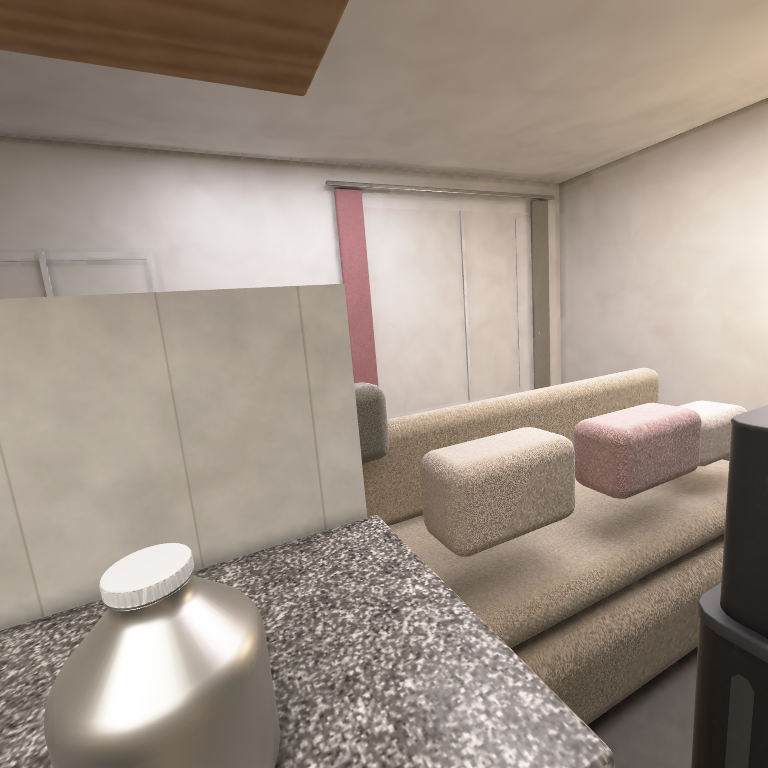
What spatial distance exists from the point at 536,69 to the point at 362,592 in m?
2.669

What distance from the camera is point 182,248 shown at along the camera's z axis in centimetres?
282.6

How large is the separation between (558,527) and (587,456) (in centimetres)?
31.6

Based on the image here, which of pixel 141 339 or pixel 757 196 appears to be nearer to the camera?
pixel 141 339

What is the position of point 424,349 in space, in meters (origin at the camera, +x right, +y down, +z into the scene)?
(0.384, -0.327, 3.768)

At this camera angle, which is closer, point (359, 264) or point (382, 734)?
point (382, 734)

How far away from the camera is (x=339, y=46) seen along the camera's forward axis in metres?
1.836

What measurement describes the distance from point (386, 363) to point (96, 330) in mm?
2998

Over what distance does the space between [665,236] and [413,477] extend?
3.294 m

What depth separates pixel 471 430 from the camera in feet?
5.799

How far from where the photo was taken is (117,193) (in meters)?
2.630

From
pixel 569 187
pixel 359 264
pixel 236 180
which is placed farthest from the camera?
pixel 569 187

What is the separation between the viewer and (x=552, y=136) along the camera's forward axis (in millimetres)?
3028

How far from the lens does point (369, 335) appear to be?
3448mm

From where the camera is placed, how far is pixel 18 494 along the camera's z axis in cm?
64.3

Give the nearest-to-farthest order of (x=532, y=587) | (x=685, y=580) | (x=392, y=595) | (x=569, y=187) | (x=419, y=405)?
1. (x=392, y=595)
2. (x=532, y=587)
3. (x=685, y=580)
4. (x=419, y=405)
5. (x=569, y=187)

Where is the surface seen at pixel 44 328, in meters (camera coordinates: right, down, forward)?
(-0.540, -0.088, 0.632)

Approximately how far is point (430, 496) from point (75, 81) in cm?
254.2

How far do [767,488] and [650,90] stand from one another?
10.173 ft

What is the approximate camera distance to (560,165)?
12.094 feet

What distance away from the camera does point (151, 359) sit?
0.700m

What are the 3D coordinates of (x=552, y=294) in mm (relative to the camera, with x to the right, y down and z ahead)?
(1859, -987, 4381)

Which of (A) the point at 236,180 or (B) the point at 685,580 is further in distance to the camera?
(A) the point at 236,180
